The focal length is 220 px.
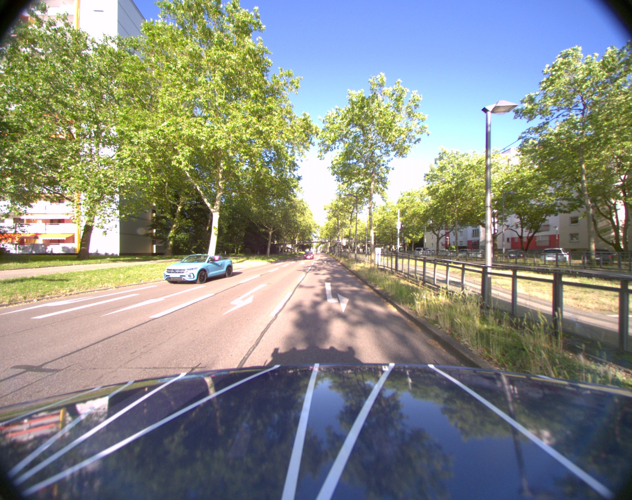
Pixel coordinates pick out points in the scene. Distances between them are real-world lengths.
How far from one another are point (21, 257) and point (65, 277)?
33.2 feet

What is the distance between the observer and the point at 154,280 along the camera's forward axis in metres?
12.2

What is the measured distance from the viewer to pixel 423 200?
1784 inches

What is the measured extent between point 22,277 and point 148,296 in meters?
7.39

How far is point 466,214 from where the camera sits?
34911mm

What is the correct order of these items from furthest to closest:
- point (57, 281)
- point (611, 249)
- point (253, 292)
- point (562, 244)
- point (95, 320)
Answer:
point (562, 244), point (611, 249), point (57, 281), point (253, 292), point (95, 320)

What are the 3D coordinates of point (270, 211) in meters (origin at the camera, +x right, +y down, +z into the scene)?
(-6.97, -6.18, 33.20)

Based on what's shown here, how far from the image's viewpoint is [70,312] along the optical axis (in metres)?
6.60

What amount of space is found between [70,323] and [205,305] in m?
3.11

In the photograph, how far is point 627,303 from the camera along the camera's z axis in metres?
2.48

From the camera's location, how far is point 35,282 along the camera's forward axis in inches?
363

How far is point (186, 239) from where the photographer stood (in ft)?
107

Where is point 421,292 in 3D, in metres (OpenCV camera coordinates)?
(3.36, 1.27, 7.12)

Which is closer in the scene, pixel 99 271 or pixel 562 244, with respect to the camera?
pixel 99 271

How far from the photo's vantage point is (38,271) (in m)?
12.5

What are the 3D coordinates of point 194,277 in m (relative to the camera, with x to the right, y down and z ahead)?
(-5.90, 1.21, 10.70)

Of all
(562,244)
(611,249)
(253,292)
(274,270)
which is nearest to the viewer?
(253,292)

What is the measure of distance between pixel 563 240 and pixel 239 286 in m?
53.4

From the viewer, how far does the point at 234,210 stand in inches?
1876

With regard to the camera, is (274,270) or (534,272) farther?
(274,270)

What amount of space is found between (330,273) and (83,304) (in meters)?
12.3

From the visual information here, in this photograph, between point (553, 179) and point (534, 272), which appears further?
point (553, 179)

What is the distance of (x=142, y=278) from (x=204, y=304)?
7.51 m
